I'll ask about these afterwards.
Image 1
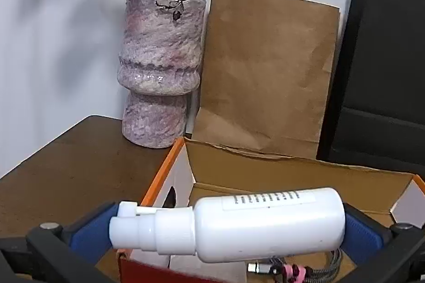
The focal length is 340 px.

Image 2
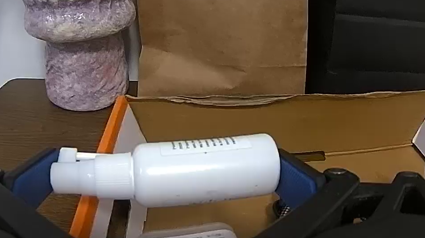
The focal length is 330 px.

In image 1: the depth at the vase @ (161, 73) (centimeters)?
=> I'd say 48.2 centimetres.
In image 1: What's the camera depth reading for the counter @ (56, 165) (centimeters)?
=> 43.9 centimetres or so.
